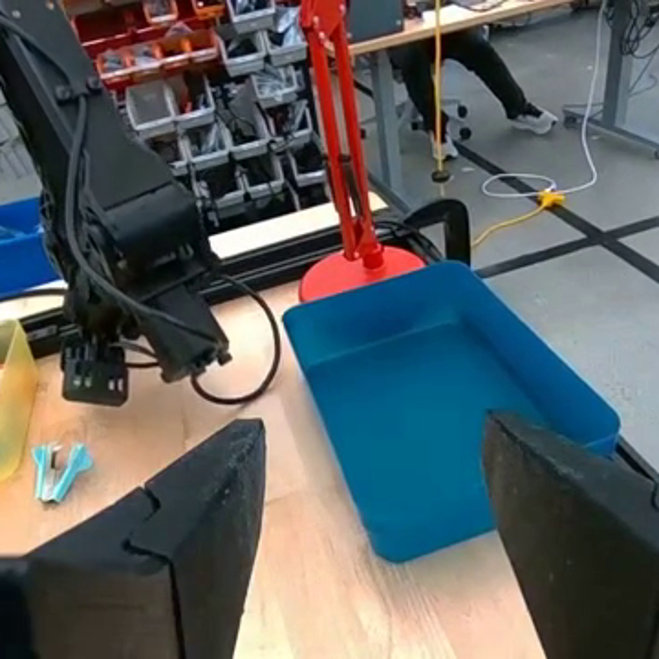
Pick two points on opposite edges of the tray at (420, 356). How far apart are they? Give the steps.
Real span ≈ 19.6 cm
Edge pixels: (332, 442), (555, 354)
Span in the image = sqrt((555 - 332)^2 + (442 - 354)^2) = 240 px
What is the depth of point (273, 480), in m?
0.488
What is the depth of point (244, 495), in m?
0.085
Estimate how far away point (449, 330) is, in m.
0.604
